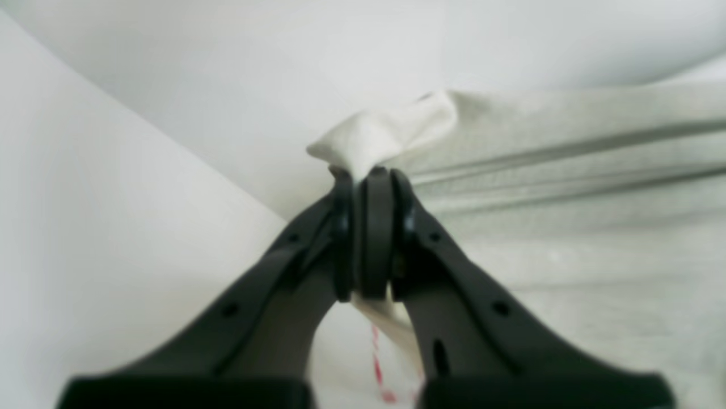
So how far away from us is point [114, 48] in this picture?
Maybe 46.7 centimetres.
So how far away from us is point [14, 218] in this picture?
Maybe 38.2 centimetres.
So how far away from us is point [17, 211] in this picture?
Maybe 38.6 centimetres.
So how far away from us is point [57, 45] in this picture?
Maybe 46.3 centimetres.
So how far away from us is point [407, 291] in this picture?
Maybe 9.8 centimetres.
